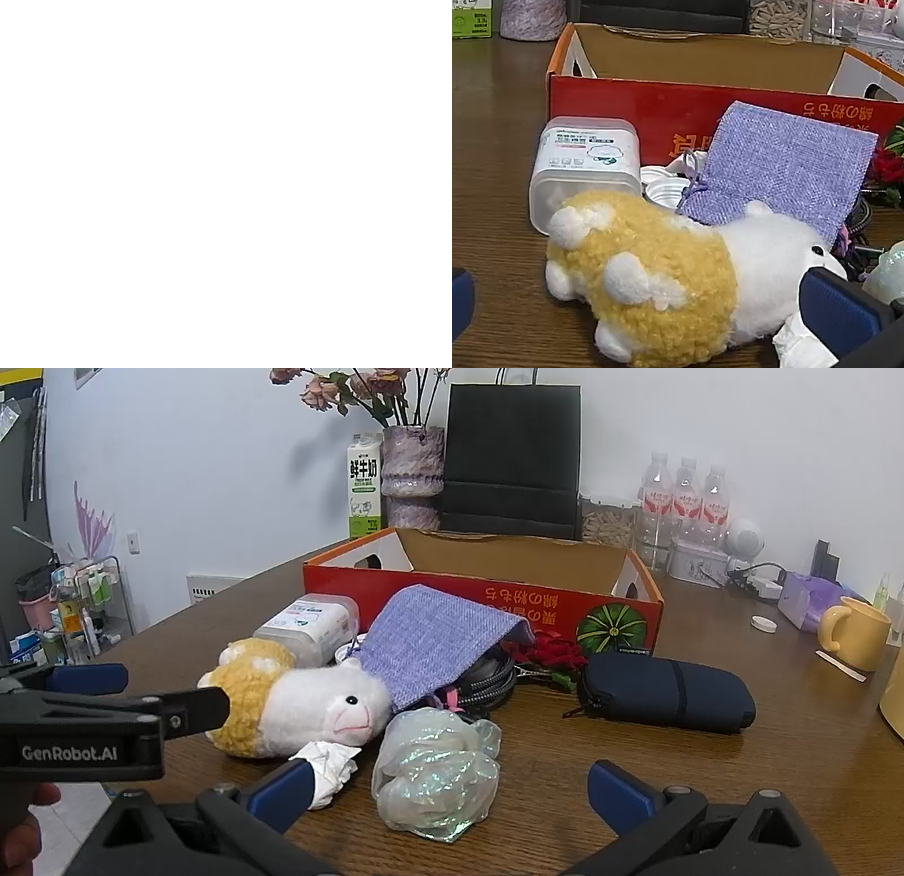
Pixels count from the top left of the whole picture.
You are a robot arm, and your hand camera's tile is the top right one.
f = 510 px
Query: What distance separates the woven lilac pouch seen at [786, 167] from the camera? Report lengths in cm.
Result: approximately 30.6 centimeters
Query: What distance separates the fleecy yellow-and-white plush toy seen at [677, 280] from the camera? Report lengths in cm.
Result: approximately 18.5 centimeters
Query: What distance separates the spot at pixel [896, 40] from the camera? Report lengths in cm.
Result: approximately 80.1 centimeters
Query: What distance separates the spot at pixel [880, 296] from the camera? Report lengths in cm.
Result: approximately 22.1 centimeters
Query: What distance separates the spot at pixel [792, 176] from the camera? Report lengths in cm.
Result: approximately 30.4 centimeters
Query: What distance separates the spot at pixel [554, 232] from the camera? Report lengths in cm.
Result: approximately 22.6 centimeters
